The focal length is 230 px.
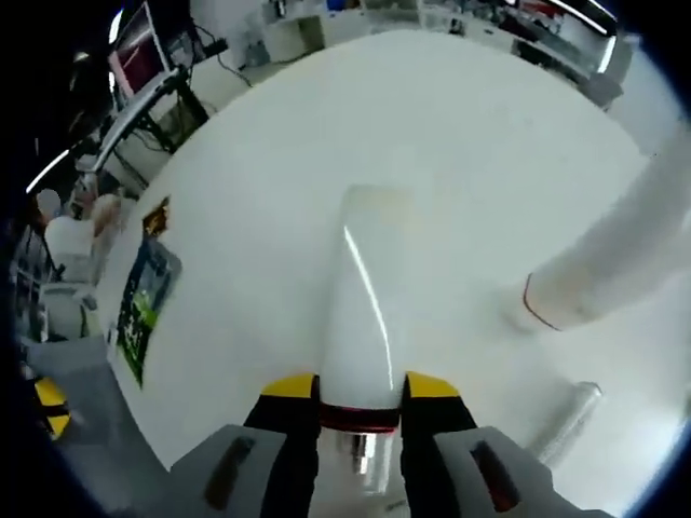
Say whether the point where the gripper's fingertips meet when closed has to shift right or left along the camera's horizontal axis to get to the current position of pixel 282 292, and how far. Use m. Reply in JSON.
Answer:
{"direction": "left", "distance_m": 0.065}

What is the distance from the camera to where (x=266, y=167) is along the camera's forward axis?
7.91 inches

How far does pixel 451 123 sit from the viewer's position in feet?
0.653

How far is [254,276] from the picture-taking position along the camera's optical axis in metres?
0.160

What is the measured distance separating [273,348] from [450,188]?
0.180m

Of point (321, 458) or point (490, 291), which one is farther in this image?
point (490, 291)

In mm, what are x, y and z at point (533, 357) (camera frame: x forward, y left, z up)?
(116, -121, -61)

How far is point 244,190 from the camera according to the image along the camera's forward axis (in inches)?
7.64

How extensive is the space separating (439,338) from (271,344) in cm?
11.0

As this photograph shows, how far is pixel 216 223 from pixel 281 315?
118 mm

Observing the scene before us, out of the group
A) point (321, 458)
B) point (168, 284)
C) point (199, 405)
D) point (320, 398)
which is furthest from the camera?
point (168, 284)

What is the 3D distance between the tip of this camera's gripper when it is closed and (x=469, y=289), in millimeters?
75

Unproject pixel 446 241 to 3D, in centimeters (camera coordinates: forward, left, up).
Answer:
(15.2, -6.1, 2.0)

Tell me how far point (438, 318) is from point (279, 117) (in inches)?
11.73

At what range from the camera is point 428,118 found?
0.205 meters

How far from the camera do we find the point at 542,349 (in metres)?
0.117

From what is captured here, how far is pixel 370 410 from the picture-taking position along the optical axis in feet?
0.270

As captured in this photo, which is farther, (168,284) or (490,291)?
(168,284)

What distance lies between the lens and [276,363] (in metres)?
0.136

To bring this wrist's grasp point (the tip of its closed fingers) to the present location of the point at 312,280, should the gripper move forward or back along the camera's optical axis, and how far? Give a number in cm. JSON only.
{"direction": "forward", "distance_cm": 2.6}

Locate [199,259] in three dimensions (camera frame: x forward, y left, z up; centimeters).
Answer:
(17.3, 14.8, 1.0)

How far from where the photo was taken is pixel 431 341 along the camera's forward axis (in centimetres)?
13.1

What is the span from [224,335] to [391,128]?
0.243 metres

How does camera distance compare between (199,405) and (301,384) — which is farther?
(199,405)

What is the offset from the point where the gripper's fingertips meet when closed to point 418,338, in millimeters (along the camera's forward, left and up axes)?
(5, -25, 13)

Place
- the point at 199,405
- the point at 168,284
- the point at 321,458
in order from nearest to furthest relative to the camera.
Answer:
the point at 321,458 < the point at 199,405 < the point at 168,284

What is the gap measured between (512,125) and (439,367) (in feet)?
0.948
